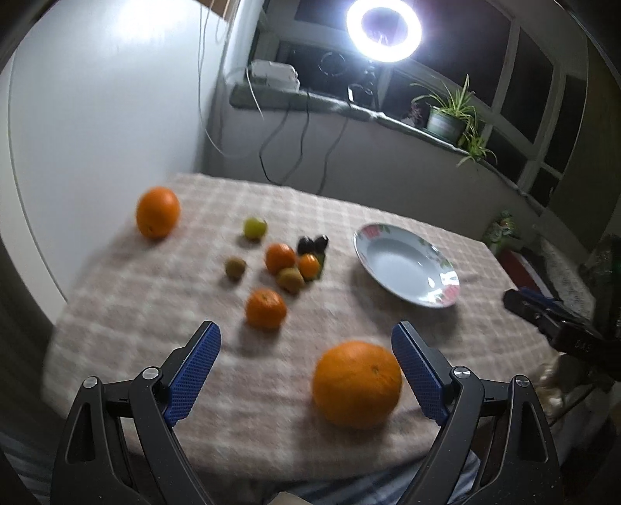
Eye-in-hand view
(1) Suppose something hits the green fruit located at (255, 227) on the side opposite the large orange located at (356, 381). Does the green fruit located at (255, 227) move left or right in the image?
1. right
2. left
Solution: 1.
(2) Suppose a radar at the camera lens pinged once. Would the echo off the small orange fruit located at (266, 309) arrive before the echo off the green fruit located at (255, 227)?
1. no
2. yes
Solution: 2.
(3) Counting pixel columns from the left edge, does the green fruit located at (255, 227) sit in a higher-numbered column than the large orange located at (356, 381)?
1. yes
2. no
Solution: 2.
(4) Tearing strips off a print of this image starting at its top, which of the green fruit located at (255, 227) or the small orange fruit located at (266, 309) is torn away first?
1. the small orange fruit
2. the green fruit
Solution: 2.
